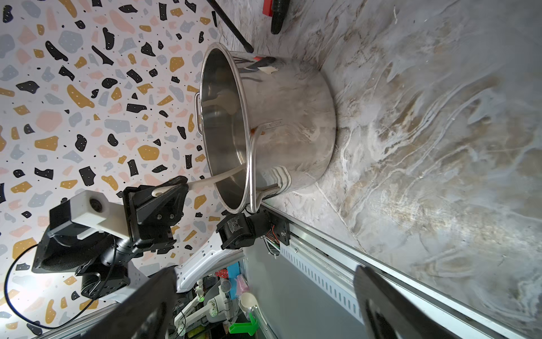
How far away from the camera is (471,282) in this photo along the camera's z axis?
201 millimetres

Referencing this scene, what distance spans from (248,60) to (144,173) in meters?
0.62

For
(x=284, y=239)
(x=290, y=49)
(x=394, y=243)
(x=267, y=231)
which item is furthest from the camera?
(x=267, y=231)

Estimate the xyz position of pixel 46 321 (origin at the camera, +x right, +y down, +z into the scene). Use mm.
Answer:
(-690, 448, 593)

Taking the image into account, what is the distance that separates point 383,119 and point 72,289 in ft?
3.17

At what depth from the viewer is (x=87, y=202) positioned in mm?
225

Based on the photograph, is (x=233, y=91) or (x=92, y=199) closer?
(x=92, y=199)

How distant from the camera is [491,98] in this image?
0.17m

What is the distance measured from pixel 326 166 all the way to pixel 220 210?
616 mm

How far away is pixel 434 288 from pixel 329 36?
35.7 cm

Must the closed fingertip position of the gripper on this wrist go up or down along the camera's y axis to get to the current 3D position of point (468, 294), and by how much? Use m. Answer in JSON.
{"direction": "down", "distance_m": 0.077}

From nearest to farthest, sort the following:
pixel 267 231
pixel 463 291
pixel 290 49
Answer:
pixel 463 291 < pixel 290 49 < pixel 267 231

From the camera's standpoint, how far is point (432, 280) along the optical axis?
0.761ft

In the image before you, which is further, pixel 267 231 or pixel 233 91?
pixel 267 231

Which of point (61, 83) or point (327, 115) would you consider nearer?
point (327, 115)

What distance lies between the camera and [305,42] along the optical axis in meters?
0.35

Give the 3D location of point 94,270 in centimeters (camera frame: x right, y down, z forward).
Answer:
(-28.6, 15.9, 31.5)

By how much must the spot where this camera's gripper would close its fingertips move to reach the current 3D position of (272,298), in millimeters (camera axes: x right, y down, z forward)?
(18, 381, 577)

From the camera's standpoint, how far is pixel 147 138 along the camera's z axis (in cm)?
68.5

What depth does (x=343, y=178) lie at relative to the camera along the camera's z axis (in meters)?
0.32

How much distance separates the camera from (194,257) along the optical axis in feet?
1.72

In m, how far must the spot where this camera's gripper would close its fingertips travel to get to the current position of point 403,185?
0.23

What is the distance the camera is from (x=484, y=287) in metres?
0.19

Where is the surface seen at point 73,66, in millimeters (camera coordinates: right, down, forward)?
(-592, -289, 578)

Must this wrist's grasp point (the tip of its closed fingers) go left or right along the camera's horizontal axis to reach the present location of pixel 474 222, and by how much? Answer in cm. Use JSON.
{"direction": "right", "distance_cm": 20.9}

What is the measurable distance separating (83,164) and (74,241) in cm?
49.1

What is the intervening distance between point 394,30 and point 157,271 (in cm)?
93.6
